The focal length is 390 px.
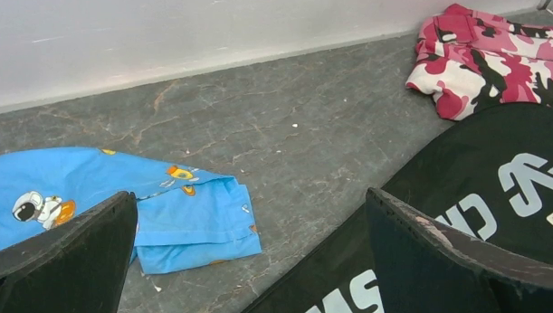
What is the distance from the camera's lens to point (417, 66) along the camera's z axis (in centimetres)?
63.9

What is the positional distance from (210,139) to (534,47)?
1.897ft

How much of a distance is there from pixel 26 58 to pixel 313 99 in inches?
16.42

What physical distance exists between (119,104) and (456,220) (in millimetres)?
475

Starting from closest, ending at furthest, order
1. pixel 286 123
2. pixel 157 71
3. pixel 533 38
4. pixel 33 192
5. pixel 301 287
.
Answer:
pixel 301 287, pixel 33 192, pixel 286 123, pixel 157 71, pixel 533 38

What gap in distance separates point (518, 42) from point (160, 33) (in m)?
0.602

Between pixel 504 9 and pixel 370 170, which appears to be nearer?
pixel 370 170

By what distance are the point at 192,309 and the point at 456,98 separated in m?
0.474

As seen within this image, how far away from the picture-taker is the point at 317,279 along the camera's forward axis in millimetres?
406

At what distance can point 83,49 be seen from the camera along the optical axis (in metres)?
0.546

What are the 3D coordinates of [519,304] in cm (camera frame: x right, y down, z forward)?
(3.9, 2.4, 6.5)

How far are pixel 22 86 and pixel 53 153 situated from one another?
16.2 centimetres

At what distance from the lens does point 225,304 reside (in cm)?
40.6

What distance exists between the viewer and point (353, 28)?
2.335ft

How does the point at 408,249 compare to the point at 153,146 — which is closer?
the point at 408,249

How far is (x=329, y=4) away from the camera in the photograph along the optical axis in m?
0.654

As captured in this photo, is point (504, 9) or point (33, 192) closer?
point (33, 192)

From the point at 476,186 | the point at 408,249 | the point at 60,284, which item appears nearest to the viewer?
the point at 60,284

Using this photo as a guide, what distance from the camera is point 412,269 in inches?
4.20

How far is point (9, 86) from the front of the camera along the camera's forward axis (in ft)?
1.781

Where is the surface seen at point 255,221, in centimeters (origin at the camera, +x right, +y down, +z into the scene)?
(-2.6, 7.7, 46.8)

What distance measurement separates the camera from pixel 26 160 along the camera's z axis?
1.507ft

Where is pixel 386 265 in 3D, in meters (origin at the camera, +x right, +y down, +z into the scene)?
(0.035, 0.035, 0.127)
